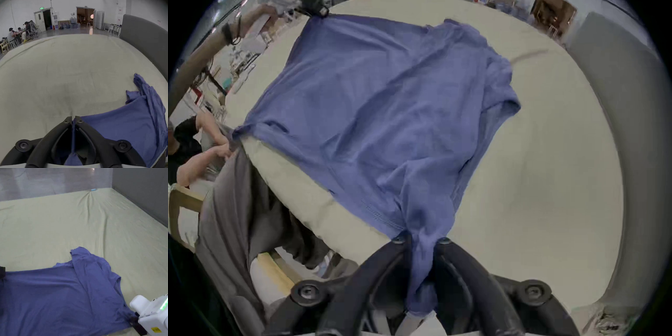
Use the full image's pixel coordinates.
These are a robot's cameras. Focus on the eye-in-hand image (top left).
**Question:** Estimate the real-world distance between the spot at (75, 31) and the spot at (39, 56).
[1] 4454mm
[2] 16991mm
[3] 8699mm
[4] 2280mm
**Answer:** 1

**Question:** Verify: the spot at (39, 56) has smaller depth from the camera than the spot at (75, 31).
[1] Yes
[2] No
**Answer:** 1

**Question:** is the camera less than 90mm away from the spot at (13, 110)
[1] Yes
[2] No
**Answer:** 2

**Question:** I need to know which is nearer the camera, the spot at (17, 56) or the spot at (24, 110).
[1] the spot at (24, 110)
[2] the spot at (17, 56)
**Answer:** 1

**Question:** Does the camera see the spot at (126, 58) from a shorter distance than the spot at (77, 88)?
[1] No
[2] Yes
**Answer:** 1

